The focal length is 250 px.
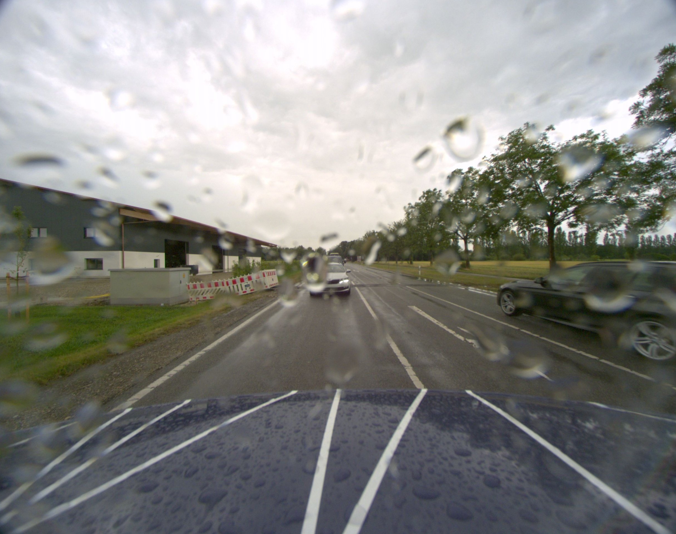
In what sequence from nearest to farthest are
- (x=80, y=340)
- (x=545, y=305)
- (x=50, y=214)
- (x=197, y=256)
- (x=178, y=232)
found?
(x=545, y=305), (x=80, y=340), (x=50, y=214), (x=178, y=232), (x=197, y=256)

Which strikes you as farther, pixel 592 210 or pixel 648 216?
pixel 592 210

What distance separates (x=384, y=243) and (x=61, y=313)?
66187mm

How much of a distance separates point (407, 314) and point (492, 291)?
7.60 m

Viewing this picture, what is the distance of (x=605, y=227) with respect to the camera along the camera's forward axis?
16776 millimetres

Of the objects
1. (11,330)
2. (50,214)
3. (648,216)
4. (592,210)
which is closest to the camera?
(11,330)

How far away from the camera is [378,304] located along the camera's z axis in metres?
9.12

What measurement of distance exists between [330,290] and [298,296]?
214 centimetres

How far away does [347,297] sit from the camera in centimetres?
1078

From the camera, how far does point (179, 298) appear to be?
14.6m

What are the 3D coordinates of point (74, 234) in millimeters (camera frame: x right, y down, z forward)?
(-28694, -3535, 27653)

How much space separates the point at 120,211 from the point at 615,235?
44131 millimetres

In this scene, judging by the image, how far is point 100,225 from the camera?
27.7 metres

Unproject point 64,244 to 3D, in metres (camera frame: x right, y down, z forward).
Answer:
(-29.72, -2.46, 27.68)

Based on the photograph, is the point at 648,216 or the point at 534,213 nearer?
the point at 648,216

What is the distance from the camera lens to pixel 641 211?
15494mm

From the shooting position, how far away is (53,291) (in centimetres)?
1804

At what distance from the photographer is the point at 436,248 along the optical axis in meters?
46.3

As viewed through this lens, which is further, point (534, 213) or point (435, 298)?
point (534, 213)

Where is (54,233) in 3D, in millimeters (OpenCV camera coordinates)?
(-30872, -3621, 27674)

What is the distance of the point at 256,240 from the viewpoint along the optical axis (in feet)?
205

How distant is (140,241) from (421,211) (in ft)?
117

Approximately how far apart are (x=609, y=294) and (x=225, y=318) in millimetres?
9065
